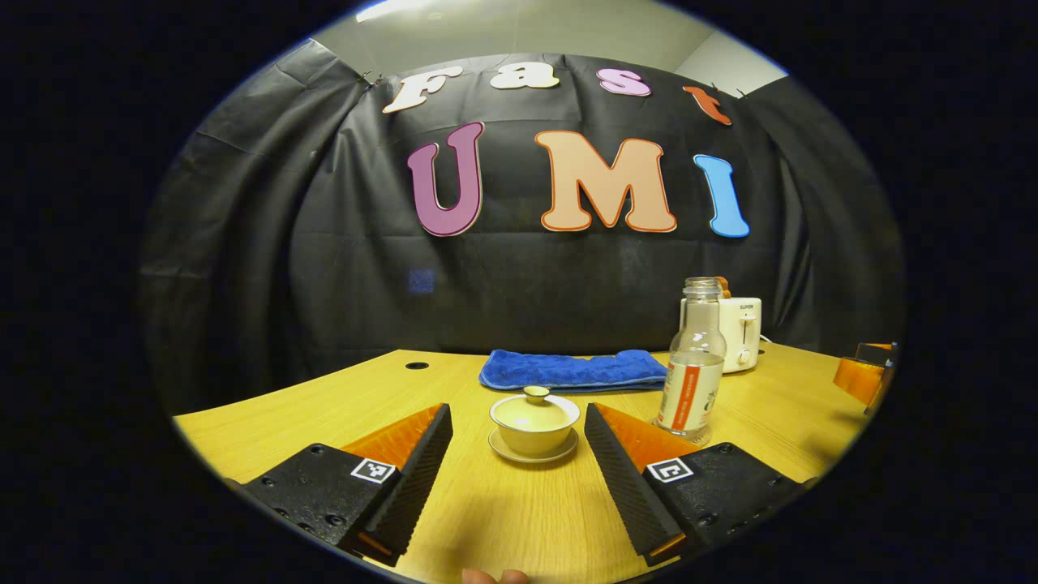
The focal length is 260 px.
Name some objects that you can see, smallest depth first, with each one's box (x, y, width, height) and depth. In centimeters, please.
- clear glass bottle: [654, 277, 73, 170]; 19.3 cm
- blue towel: [479, 350, 188, 43]; 38.5 cm
- colorful letter: [693, 155, 56, 83]; 50.3 cm
- colorful letter: [535, 131, 142, 101]; 52.5 cm
- colorful letter: [408, 122, 76, 115]; 60.1 cm

